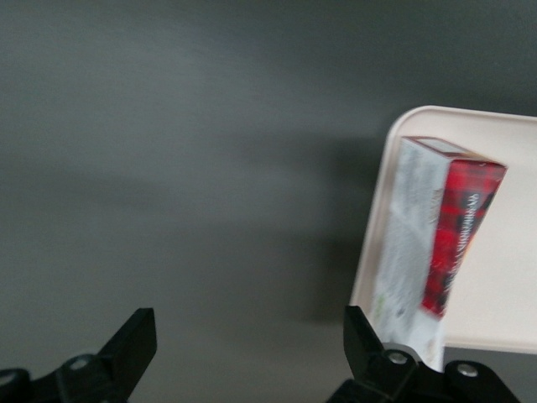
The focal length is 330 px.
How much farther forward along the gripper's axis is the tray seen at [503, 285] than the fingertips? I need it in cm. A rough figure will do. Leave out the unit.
19

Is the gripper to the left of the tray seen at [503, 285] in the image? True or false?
true

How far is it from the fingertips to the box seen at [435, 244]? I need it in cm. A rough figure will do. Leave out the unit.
16

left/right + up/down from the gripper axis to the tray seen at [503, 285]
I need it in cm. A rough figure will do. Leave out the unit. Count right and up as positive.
[28, -7]

